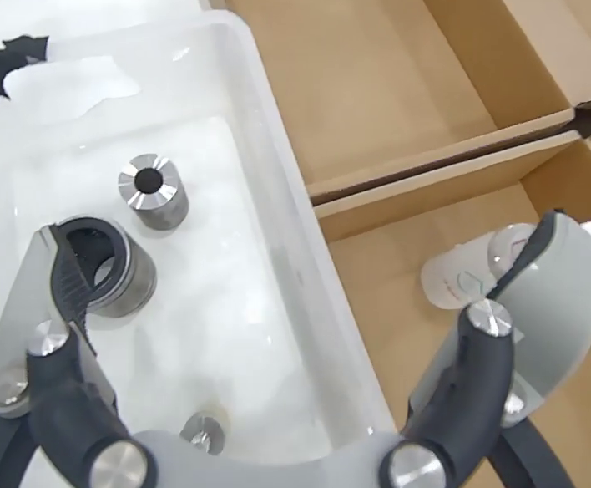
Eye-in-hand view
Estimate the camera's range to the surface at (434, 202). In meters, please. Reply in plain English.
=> In this image, the depth of the surface at (434, 202) is roughly 0.296 m.
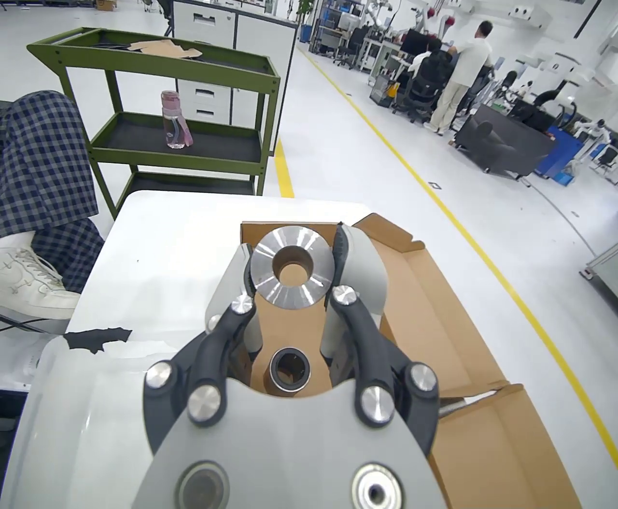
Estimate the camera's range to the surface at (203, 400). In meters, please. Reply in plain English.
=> In this image, the depth of the surface at (203, 400) is roughly 0.055 m.
